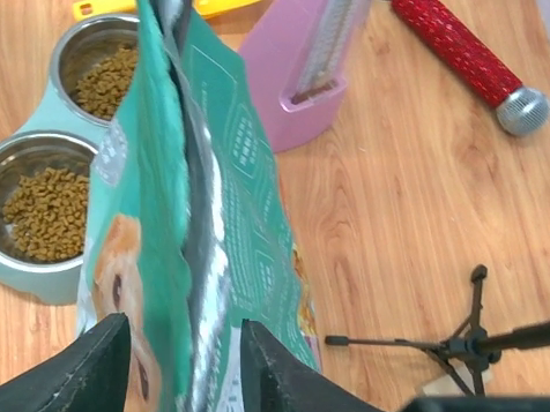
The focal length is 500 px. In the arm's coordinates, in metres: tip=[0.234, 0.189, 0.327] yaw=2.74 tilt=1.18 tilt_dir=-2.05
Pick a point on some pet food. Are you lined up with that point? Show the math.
Pet food: pixel (50, 197)
Spot straight below the gripper: (183, 329)
Gap right in the image ≈ -0.083 m
Gap up in the image ≈ 0.170 m
Image right, in the arm's axes = (cos(yaw), sin(yaw)) = (cos(2.74), sin(2.74)) = (-0.920, 0.391)
Image up, in the arm's axes = (-sin(yaw), cos(yaw)) = (-0.391, -0.920)
Move = gap right × image right + gap up × image up = -0.083 × (-0.920, 0.391) + 0.170 × (-0.391, -0.920) = (0.010, -0.189) m
Goal = tip + move = (0.234, 0.189) + (0.010, -0.189) = (0.244, 0.000) m
Length of the move = √(0.010² + (-0.189)²) = 0.189 m
Lined up (within 0.02 m)? 0.189 ≥ 0.02, so no
